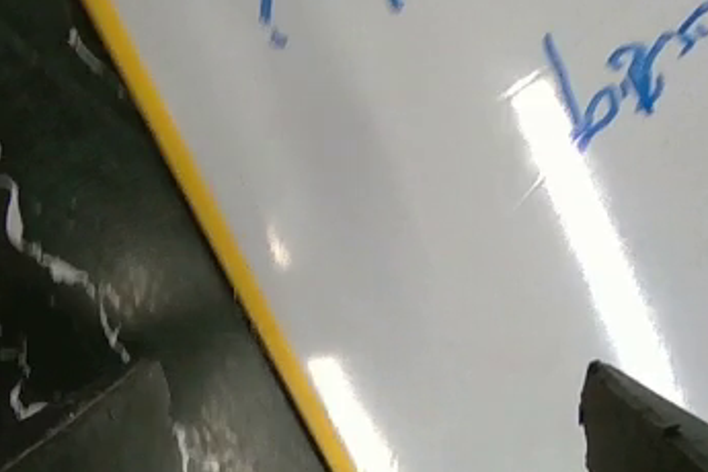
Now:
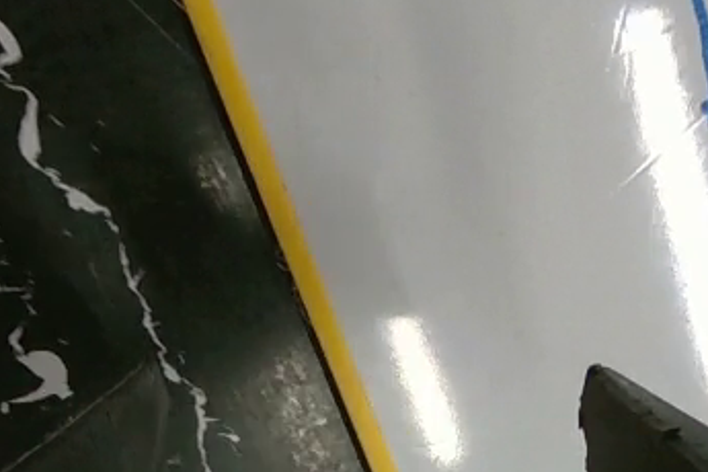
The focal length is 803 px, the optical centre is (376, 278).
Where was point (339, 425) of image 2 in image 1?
[305, 447]
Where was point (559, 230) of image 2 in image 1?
[470, 251]
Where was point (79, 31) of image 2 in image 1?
[49, 129]
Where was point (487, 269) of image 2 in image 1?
[415, 291]
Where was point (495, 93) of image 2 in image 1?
[401, 143]
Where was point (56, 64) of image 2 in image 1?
[31, 157]
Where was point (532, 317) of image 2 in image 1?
[459, 328]
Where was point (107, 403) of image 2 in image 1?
on the gripper
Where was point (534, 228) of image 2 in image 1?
[449, 252]
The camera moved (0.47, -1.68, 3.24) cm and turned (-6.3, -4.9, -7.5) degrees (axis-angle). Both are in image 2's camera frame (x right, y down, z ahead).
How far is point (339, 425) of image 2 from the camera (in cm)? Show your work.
Match in image 1: (305, 447)
Lens distortion: small
With the camera's turn undone = (305, 447) rotated by (6.3, 4.9, 7.5) degrees = (359, 350)
Parallax in y = 350 - 425 = -75 px
Pixels from centre = 350 - 278 = 72 px
Depth = (focal length * move down - pixels from centre * move ahead) / parallax = (803 * (-1.68) - 72 * 3.24) / (-75) = (-1349.04 - 233.28) / (-75) = -1582.32 / (-75) = 21.1 cm
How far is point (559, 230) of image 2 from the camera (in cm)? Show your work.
Match in image 1: (470, 251)
Lens distortion: small
With the camera's turn undone = (470, 251) rotated by (6.3, 4.9, 7.5) degrees = (550, 179)
Parallax in y = 179 - 230 = -51 px
Pixels from centre = 179 - 278 = -99 px
Depth = (focal length * move down - pixels from centre * move ahead) / parallax = (803 * (-1.68) - (-99) * 3.24) / (-51) = (-1349.04 - (-320.76)) / (-51) = -1028.28 / (-51) = 20.2 cm
